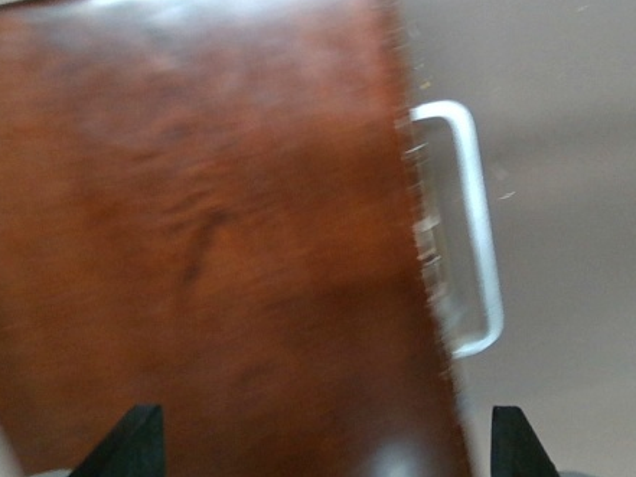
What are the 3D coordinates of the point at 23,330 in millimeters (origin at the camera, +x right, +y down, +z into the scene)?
(-155, 48, 310)

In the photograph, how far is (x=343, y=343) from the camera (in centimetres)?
30.5

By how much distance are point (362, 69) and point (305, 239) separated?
0.292 ft

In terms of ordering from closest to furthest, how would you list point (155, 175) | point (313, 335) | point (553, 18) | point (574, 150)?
1. point (155, 175)
2. point (313, 335)
3. point (553, 18)
4. point (574, 150)

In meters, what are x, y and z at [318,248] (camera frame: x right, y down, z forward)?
(0.001, 0.005, 0.288)

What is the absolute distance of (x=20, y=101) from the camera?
0.885ft

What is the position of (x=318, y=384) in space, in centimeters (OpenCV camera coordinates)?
(0.1, 8.0, 31.5)

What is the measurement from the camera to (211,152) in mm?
274

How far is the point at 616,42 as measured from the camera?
1.440 ft

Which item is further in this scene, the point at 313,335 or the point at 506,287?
the point at 506,287

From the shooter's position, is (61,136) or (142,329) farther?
(142,329)

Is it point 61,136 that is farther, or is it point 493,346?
point 493,346

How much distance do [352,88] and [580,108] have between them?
291 millimetres

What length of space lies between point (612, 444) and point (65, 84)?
1.959 feet

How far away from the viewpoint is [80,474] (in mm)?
124

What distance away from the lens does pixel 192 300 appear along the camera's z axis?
30.1 centimetres

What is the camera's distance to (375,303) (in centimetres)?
29.6

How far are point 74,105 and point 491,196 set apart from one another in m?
0.348

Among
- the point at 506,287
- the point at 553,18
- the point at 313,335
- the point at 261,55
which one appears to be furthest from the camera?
the point at 506,287

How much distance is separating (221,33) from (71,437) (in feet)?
0.786

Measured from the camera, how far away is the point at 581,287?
0.513 m

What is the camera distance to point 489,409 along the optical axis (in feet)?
1.836

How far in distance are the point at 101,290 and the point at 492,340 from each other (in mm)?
371
